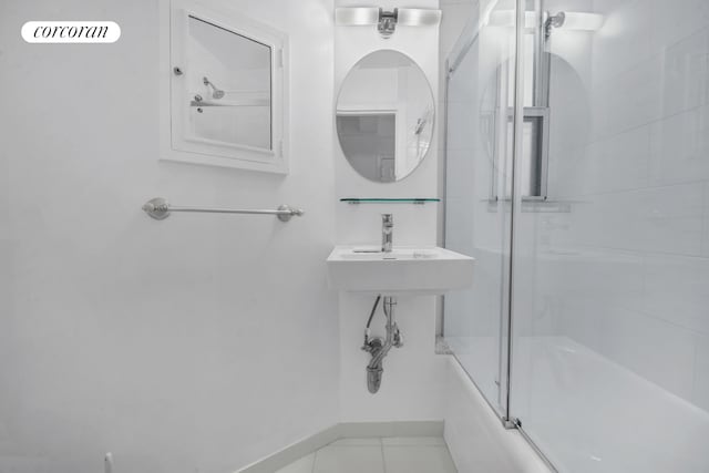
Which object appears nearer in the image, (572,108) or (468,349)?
(572,108)

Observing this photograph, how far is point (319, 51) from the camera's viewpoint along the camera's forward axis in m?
1.49

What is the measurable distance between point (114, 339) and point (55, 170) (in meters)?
0.49

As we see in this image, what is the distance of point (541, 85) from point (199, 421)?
147 centimetres

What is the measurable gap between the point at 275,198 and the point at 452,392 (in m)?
1.10

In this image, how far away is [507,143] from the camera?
1111 mm

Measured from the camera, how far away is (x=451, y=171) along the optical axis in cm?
166

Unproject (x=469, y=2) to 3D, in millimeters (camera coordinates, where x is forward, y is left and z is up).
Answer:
(1694, -547, 1116)

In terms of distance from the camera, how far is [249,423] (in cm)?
130

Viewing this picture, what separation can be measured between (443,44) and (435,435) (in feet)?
6.01

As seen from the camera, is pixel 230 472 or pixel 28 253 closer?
pixel 28 253

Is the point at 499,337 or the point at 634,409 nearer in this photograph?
the point at 634,409

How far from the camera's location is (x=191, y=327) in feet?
3.76

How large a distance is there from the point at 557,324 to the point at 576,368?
11 cm

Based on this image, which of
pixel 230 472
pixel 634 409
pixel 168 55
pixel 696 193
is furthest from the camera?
pixel 230 472

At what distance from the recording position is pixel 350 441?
157cm

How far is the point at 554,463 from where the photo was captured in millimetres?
814

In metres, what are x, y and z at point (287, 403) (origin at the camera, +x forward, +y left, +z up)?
(1.40, 0.26, -0.66)

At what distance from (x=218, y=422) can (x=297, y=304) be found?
482mm

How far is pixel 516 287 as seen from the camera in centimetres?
106

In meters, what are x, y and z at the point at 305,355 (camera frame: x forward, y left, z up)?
(1.45, 0.20, -0.48)

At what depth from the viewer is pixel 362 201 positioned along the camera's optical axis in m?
1.58

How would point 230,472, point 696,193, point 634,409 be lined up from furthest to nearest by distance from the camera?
point 230,472
point 634,409
point 696,193
